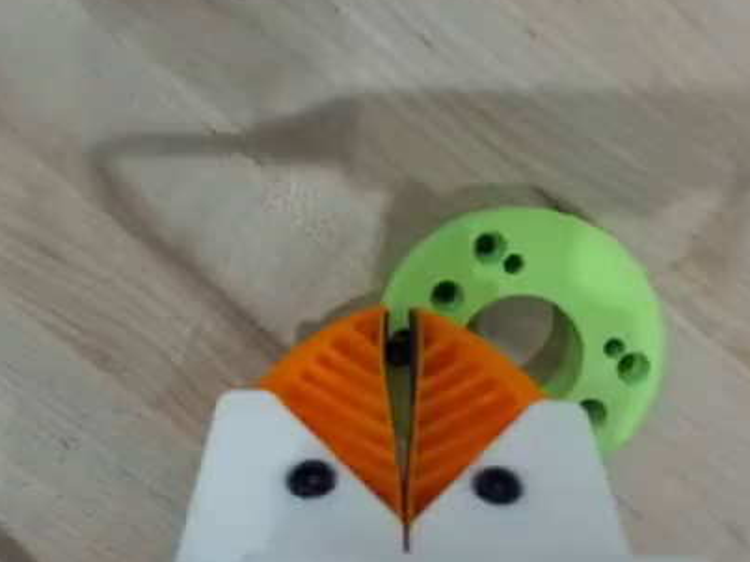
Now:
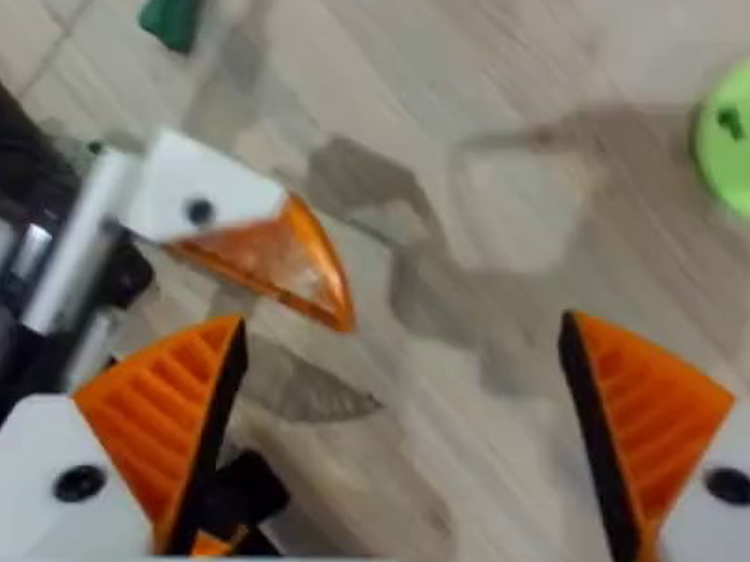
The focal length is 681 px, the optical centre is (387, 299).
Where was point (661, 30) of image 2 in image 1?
[286, 217]
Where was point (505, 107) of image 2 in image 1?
[74, 364]
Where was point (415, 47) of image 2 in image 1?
out of view
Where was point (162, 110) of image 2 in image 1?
out of view
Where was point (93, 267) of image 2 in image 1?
out of view
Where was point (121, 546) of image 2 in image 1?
on the gripper
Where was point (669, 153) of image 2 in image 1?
hidden
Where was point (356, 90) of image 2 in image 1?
out of view
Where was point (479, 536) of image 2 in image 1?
out of view
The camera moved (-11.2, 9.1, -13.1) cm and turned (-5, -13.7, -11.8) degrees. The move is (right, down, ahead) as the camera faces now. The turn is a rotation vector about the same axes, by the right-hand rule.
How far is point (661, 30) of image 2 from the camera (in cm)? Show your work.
In image 1: (286, 217)
Lens distortion: small
Without the rotation = (286, 217) rotated by (5, 13.7, 11.8) degrees = (474, 154)
Disparity in x = 474 − 661 = -187 px
Pixels from centre = 474 − 387 = 87 px
Depth = (focal length × move right − pixels from centre × move ahead) ÷ disparity = (681 × (-11.2) − 87 × (-13.1)) ÷ (-187) = (-7627.2 − (-1139.7)) ÷ (-187) = -6487.5 ÷ (-187) = 34.7 cm
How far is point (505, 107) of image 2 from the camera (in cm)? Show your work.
In image 1: (74, 364)
Lens distortion: small
Without the rotation = (74, 364) rotated by (5, 13.7, 11.8) degrees = (254, 257)
Disparity in x = 254 − 505 = -251 px
Pixels from centre = 254 − 387 = -133 px
Depth = (focal length × move right − pixels from centre × move ahead) ÷ disparity = (681 × (-11.2) − (-133) × (-13.1)) ÷ (-251) = (-7627.2 − 1742.3) ÷ (-251) = -9369.5 ÷ (-251) = 37.3 cm
